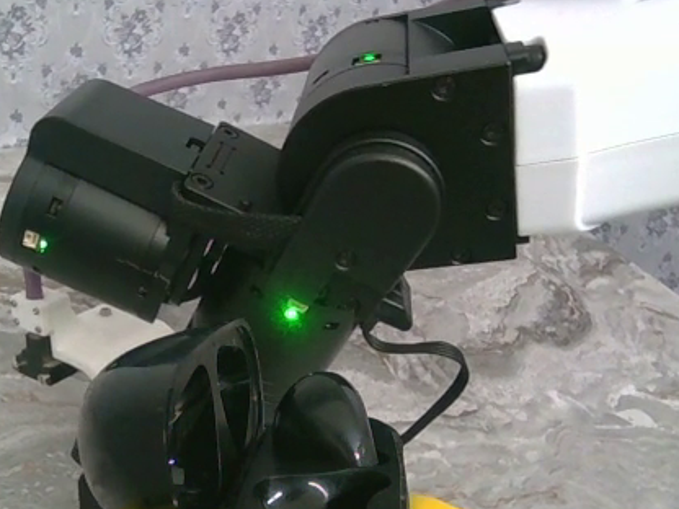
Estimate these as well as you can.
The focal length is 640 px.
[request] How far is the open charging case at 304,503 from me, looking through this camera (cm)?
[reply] 7.4
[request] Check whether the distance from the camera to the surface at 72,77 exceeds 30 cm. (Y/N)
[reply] Y
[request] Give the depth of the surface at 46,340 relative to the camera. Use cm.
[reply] 27.5
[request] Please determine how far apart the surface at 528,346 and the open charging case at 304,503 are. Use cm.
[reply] 51.9
